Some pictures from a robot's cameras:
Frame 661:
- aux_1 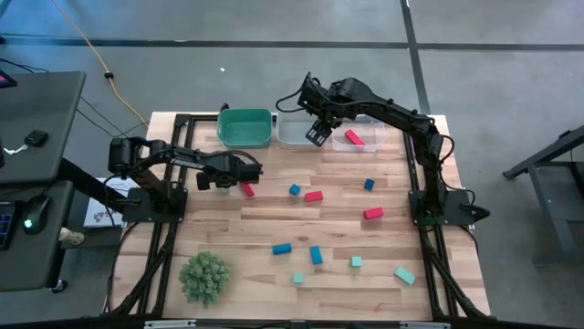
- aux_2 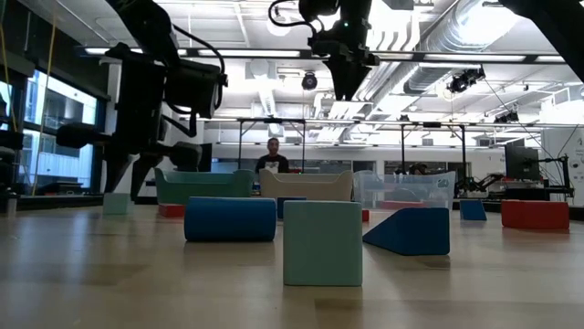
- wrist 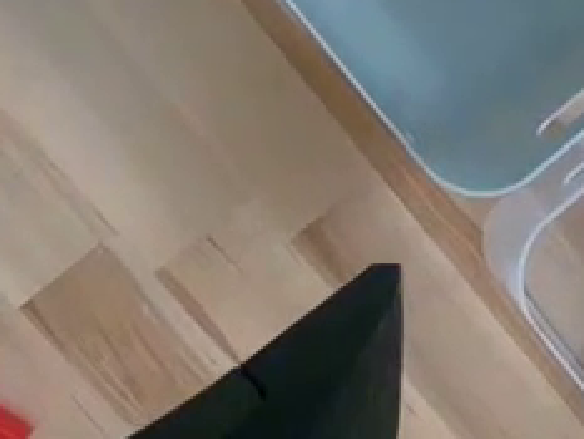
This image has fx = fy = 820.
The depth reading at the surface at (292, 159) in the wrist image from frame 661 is 32.1 cm.
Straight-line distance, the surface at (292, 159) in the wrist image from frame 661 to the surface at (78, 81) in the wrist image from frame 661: 8.2 cm.
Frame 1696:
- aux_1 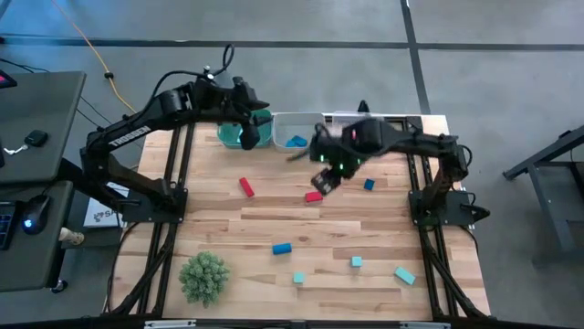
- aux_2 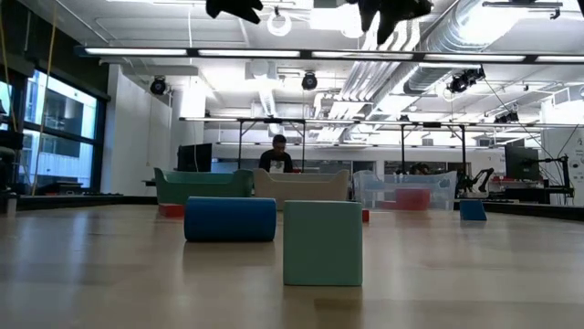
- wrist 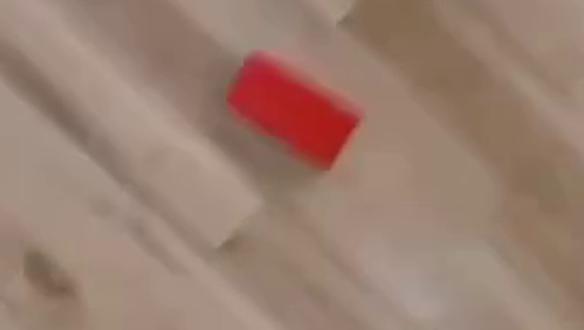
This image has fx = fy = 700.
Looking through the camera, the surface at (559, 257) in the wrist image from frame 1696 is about 34.5 cm away.
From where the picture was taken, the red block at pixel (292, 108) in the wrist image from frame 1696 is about 34.3 cm away.
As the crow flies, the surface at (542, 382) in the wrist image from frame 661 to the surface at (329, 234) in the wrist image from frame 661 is 11.1 cm.
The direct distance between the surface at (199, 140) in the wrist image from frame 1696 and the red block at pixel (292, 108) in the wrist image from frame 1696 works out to 4.9 cm.
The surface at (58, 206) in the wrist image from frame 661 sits 32.0 cm from the camera.
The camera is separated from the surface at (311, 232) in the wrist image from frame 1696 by 35.1 cm.
